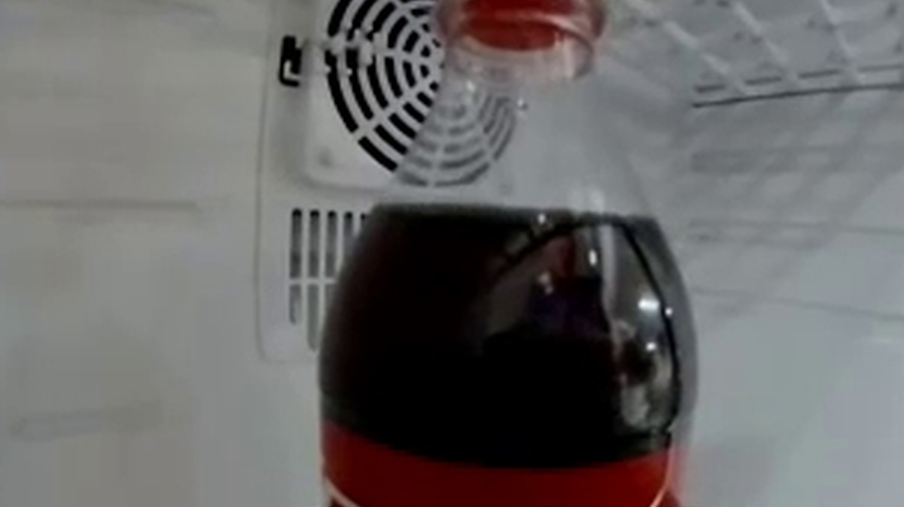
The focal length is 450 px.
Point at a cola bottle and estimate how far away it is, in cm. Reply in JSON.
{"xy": [505, 362], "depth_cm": 4.6}
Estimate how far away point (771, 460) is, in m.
0.222
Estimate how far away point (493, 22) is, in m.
0.060
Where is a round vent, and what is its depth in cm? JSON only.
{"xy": [386, 55], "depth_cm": 13.4}
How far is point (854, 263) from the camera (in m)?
0.185
